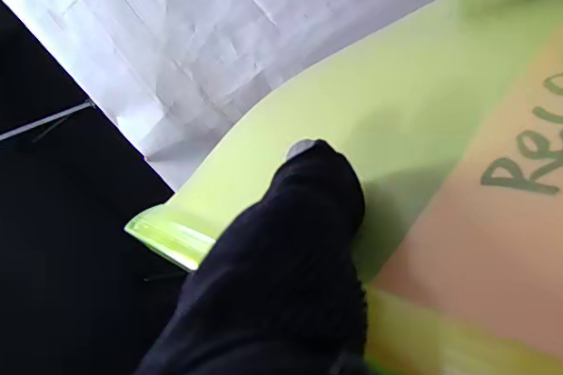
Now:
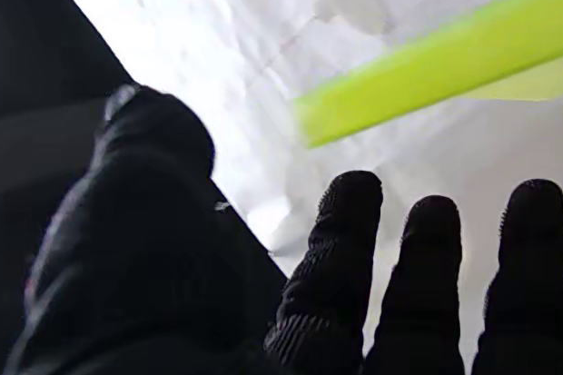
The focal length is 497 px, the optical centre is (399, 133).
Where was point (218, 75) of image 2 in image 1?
out of view
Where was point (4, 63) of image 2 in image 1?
out of view
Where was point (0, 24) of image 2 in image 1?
out of view
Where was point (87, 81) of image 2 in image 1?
out of view
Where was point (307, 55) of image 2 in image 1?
out of view
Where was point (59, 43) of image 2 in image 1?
out of view
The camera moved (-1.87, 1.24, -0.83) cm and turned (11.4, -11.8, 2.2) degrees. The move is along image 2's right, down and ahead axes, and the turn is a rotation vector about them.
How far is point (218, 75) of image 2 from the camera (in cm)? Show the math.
In image 1: out of view, so can't triangulate
Estimated depth ≈ 78.4 cm
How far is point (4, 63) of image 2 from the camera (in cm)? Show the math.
In image 1: out of view, so can't triangulate
Estimated depth ≈ 240.1 cm
